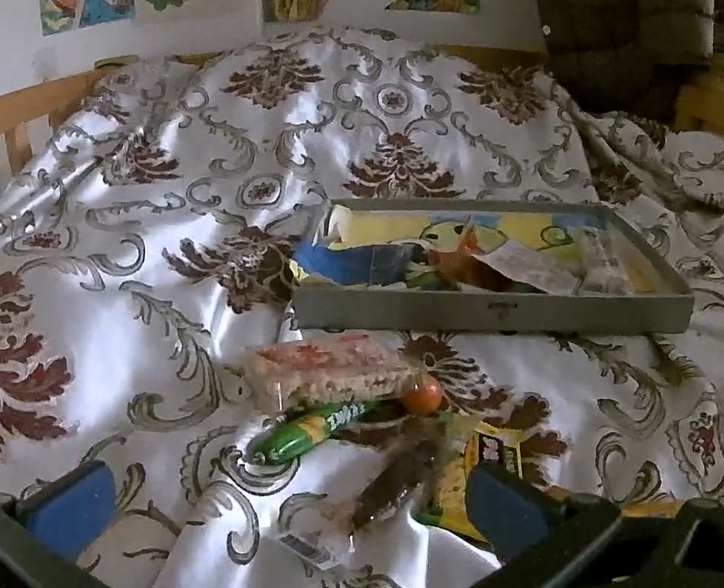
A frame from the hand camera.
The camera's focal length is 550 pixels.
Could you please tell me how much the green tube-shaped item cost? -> I'm afraid the photo can't show what the green item cost.
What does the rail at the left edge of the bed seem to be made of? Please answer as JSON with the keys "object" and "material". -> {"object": "bed rail", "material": "wood"}
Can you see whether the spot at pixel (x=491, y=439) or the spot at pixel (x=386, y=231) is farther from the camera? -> the spot at pixel (x=386, y=231)
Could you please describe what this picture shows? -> A gripper's two blue-padded jaws reach over a shiny white patterned bedspread, on which lie a grey tray of colourful items, a green tube-shaped item, a small round orange-red object and several packaged items.
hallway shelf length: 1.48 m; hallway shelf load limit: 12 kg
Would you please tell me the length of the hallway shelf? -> The hallway shelf is 1.48 m long.
